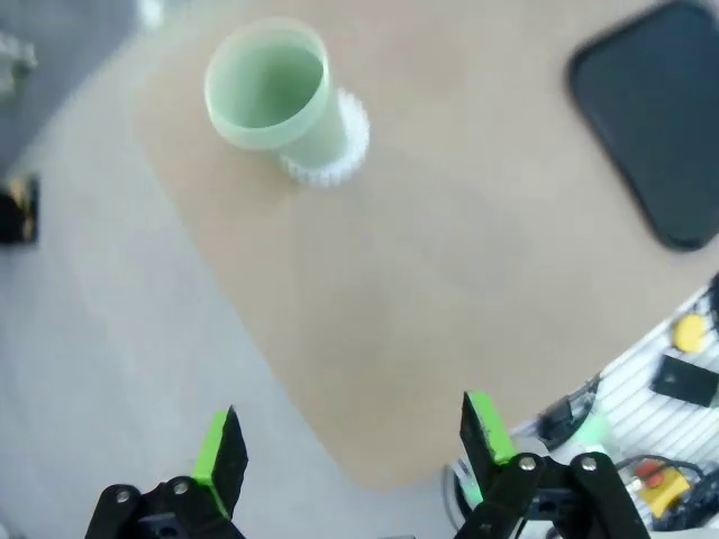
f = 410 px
1. pixel 54,282 further than 40cm from cam
Yes or no?
Yes
2. Compared to pixel 589,484, how much farther from the lens is pixel 536,56, in cm? Leave out the unit.
28.8
3. How far is pixel 454,337 from where the picture was taken, in cm? Leave out the unit.
39.2
